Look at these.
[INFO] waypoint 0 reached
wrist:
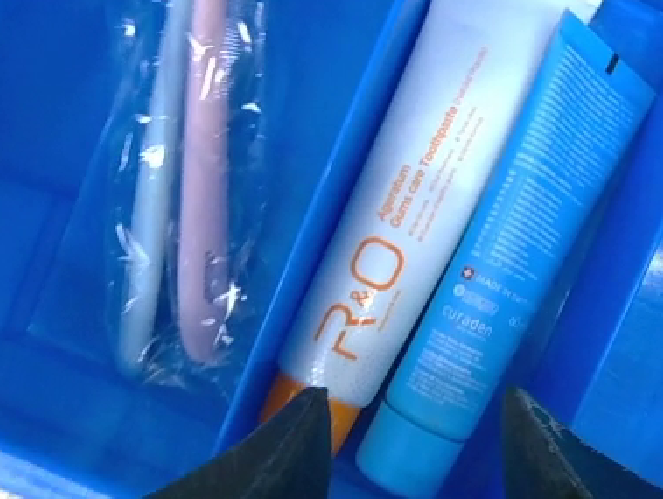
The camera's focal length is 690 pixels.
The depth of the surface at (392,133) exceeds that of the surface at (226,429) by 0.031 meters.
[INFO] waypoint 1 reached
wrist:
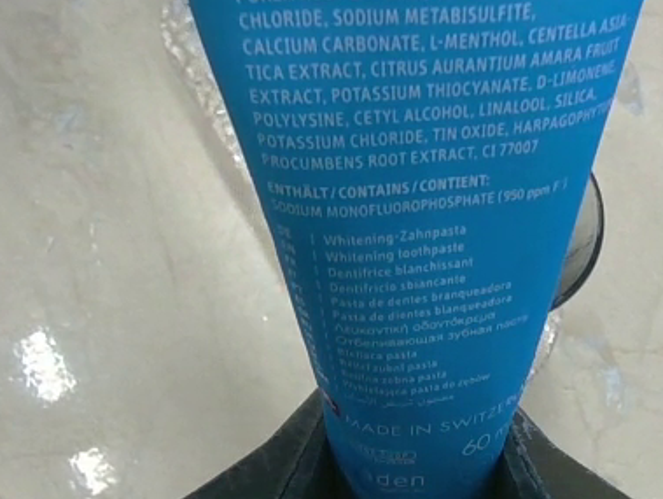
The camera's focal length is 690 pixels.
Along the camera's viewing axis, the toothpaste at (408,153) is 0.064 meters out.
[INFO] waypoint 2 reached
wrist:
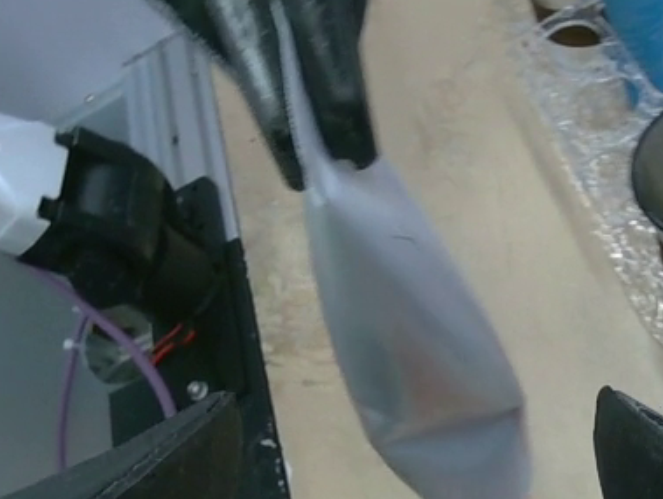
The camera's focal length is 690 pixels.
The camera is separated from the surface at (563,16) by 0.390 meters.
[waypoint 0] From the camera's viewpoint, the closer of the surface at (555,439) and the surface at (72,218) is the surface at (555,439).
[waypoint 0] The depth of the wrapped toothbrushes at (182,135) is 0.199 meters.
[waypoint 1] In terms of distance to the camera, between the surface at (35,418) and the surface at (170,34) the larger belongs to the surface at (170,34).
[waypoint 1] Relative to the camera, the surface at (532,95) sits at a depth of 0.061 meters.
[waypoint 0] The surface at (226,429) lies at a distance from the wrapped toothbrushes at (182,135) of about 0.081 meters.
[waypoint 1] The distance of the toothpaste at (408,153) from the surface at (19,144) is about 0.345 meters.
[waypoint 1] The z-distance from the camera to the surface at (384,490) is 0.099 meters.
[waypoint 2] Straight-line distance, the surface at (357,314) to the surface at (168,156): 0.564 meters.
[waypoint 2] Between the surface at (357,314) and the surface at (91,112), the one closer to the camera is the surface at (357,314).
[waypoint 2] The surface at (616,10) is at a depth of 0.363 meters.
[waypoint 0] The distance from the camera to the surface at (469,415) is 0.197 meters.
